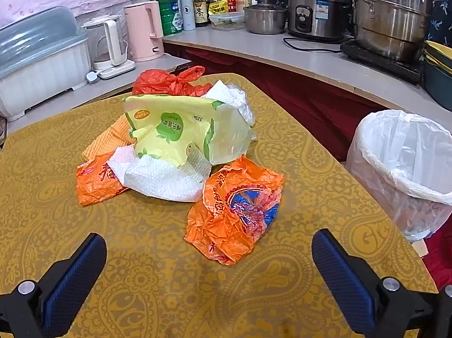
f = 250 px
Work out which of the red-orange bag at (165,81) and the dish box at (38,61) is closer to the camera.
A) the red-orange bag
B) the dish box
A
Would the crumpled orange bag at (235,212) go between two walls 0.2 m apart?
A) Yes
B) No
A
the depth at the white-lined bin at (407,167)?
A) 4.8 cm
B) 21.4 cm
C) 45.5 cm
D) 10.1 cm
C
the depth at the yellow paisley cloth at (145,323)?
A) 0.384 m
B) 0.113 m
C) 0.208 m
C
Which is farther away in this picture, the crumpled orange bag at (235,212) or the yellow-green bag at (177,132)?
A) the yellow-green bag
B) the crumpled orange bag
A
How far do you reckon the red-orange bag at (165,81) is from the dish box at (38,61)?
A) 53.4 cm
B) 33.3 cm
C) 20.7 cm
A
